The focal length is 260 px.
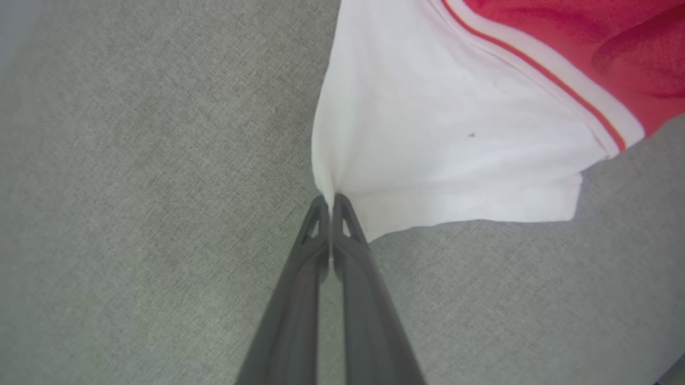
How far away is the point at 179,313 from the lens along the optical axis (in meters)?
0.137

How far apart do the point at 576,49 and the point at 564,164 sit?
0.194 ft

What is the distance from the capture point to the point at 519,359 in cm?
14.1

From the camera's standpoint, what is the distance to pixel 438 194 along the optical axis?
13.9 centimetres

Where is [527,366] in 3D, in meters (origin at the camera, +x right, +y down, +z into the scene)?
(0.107, 0.105, 0.142)

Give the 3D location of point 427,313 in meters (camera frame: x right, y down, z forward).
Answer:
(0.046, 0.069, 0.136)

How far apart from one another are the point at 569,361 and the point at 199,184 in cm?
23.3

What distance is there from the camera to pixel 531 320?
0.457 feet

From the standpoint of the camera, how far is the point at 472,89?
0.430ft

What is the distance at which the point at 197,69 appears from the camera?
132mm

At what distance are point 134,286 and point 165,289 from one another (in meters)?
0.018

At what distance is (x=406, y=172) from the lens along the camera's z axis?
0.135m

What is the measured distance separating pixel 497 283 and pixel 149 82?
211 millimetres

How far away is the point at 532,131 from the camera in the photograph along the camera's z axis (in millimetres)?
130

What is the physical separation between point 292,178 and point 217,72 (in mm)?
66

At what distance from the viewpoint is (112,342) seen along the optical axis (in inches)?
5.51

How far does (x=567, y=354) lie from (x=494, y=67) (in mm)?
169

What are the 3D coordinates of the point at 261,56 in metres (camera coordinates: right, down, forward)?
(-0.039, -0.063, 0.130)
